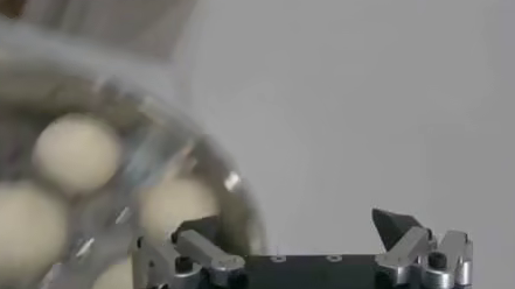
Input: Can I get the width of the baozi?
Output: Around 3.0 inches.
